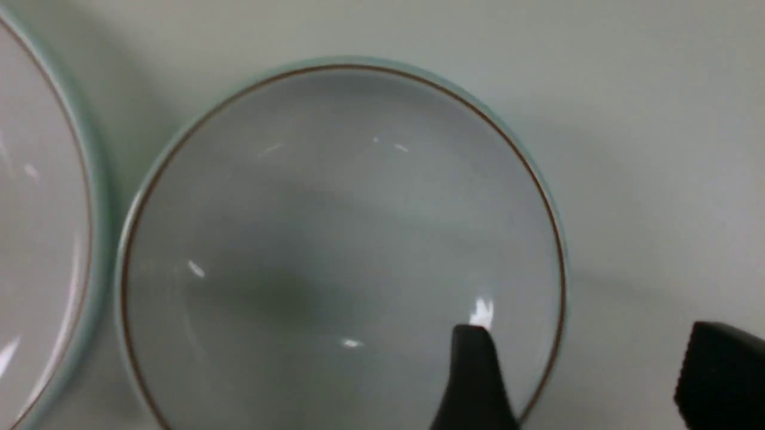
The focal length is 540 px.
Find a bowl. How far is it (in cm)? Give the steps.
Position in the image: (340, 251)
Opposite edges: (121, 244), (563, 244)
Span in the image = 563 - 121 = 442 px
Real span ≈ 15.6 cm
Distance = focal length × real span / span in the image = 540 × 15.6 / 442 = 19.1 cm
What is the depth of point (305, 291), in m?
0.193
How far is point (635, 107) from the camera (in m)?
0.205
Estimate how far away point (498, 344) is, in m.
0.201
